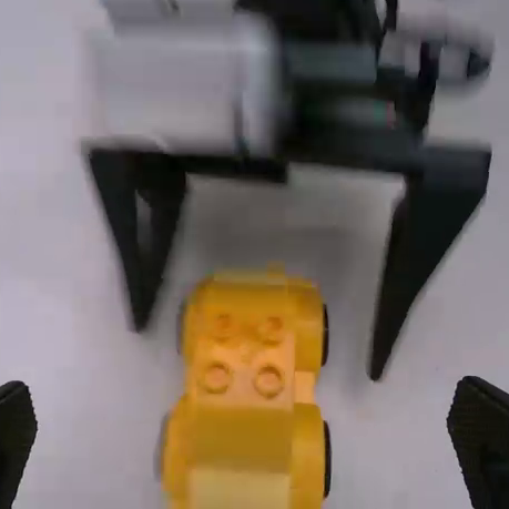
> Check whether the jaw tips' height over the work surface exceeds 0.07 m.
Yep
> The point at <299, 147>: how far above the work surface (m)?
0.090
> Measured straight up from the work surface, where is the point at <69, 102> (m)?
0.000
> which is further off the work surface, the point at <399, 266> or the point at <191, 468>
point at <399, 266>
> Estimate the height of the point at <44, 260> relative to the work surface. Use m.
0.000
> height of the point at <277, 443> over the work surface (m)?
0.046
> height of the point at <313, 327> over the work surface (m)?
0.044
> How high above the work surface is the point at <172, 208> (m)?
0.034
